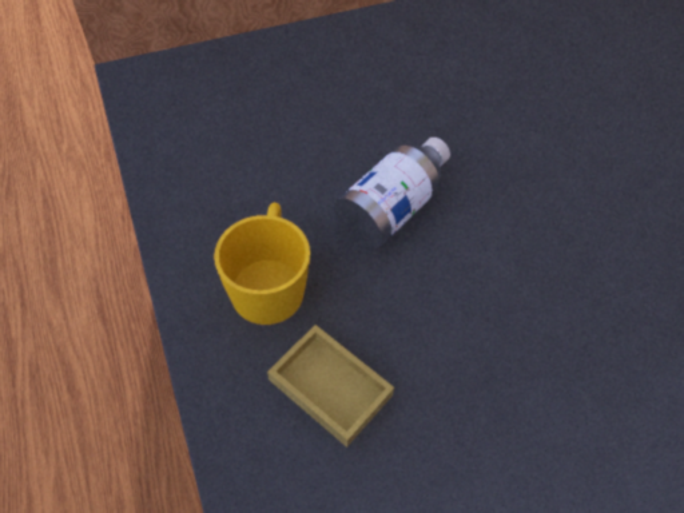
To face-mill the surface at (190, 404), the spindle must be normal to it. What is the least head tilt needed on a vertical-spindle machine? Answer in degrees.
0 deg

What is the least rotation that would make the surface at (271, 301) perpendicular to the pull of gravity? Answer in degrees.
85 deg

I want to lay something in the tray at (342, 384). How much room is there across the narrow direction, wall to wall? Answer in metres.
0.053 m

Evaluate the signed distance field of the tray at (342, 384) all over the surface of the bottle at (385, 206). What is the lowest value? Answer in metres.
0.107 m

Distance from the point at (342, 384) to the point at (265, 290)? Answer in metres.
0.111 m

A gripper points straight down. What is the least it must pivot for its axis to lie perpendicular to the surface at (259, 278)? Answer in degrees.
0 deg

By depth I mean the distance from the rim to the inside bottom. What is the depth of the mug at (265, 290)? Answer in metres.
0.061 m

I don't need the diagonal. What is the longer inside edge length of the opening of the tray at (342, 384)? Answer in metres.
0.084 m

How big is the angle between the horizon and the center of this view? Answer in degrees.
56 deg

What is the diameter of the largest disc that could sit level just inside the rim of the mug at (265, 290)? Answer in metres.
0.078 m

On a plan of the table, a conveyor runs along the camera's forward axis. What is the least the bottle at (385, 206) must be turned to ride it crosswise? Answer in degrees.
49 deg

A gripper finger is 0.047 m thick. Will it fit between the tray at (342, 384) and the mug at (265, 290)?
No

